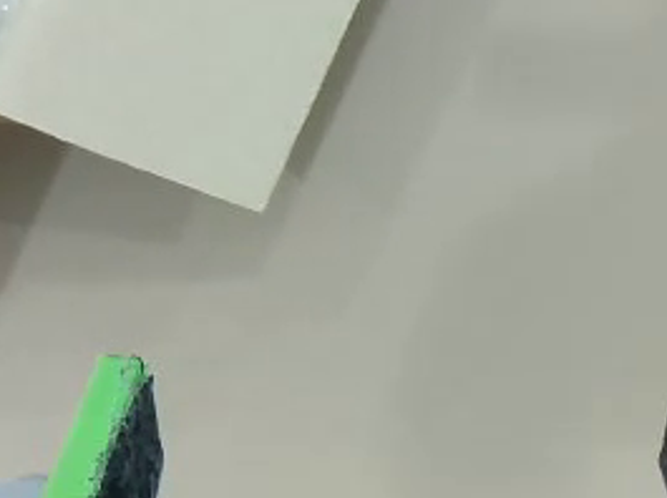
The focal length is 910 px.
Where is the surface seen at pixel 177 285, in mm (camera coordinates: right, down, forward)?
(-76, 18, 440)

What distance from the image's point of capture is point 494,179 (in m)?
0.439

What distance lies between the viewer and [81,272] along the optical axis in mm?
437

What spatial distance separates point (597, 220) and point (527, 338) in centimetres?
6.9

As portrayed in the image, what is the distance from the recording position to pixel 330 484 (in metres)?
0.455

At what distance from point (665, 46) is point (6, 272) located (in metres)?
0.351

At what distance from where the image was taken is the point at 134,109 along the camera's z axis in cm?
35.5

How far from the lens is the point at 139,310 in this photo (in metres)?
0.440

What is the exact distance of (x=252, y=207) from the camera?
0.398 meters

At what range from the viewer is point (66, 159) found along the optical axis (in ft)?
1.408

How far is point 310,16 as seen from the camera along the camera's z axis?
0.380 metres

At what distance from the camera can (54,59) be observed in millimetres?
332

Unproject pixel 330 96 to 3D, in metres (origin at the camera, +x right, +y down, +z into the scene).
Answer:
(-0.002, -0.072, 0.430)

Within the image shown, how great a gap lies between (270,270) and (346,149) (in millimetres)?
69

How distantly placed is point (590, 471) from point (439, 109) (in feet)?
0.676

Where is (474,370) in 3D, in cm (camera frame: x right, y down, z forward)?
(7.0, 6.2, 45.1)

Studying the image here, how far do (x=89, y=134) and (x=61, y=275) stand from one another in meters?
0.112

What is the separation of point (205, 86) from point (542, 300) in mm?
199
